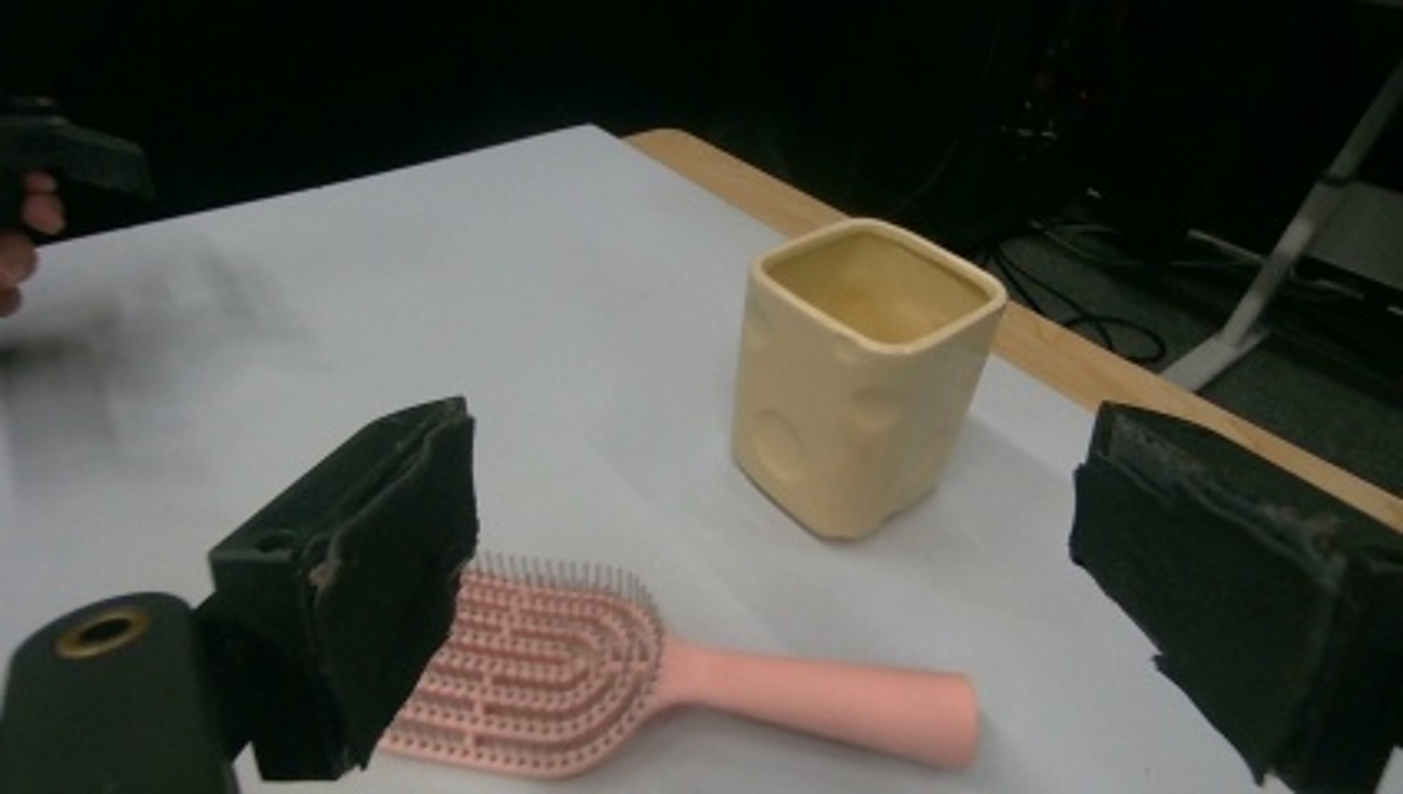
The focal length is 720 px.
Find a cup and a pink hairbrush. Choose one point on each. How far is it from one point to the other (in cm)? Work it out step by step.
Cup: at (875, 312), depth ≈ 32.8 cm
Pink hairbrush: at (557, 669), depth ≈ 25.4 cm
Gap across the image ≈ 18.8 cm
Depth gap = 32.8 - 25.4 = 7.4 cm
Distance = √(gap across the image² + depth gap²) = √(18.8² + 7.4²) = 20.2 cm
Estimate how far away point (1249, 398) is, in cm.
142.1
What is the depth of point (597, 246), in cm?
50.3
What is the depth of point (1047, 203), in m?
1.83
